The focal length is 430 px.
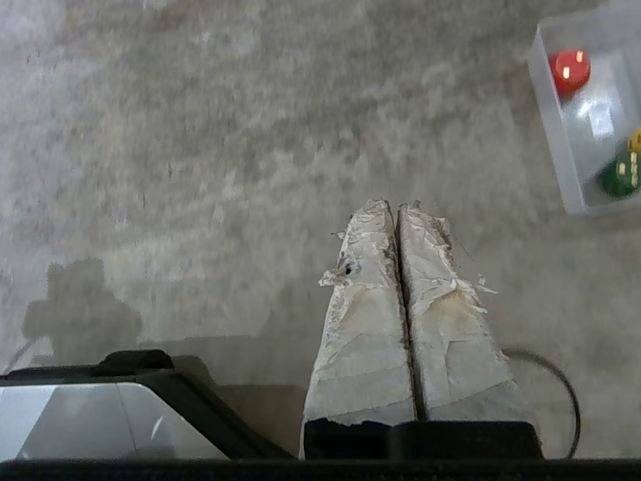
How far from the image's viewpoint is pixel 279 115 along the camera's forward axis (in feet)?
2.228

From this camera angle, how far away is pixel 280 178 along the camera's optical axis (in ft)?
2.183

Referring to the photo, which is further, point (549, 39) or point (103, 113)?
point (103, 113)

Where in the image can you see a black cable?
(576, 413)

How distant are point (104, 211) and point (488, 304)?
603 mm

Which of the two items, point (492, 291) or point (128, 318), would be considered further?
point (128, 318)

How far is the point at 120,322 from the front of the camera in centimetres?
67.6

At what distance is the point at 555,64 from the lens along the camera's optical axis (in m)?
0.569

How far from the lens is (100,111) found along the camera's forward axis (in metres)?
0.730

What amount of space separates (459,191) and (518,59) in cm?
22.6

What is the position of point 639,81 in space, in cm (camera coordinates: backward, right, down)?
(-59.3, 47.1, -23.5)

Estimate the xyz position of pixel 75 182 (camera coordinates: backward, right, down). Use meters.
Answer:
(-0.720, -0.390, -0.093)

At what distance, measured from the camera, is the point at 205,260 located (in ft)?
2.189

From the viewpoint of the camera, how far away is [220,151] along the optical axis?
2.255 ft

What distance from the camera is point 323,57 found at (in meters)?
0.680

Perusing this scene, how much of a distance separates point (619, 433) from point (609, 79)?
50.8cm

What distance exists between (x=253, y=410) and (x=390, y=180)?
39.0cm

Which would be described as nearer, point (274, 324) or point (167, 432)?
point (167, 432)
